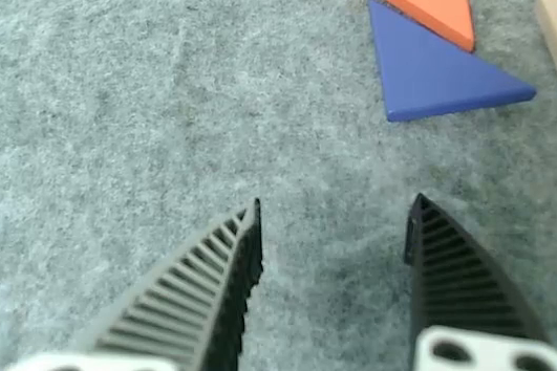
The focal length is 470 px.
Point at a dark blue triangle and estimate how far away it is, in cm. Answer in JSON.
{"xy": [431, 79], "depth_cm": 16.1}
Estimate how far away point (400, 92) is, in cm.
16.2
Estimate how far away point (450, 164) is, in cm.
16.1
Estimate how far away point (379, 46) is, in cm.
16.9
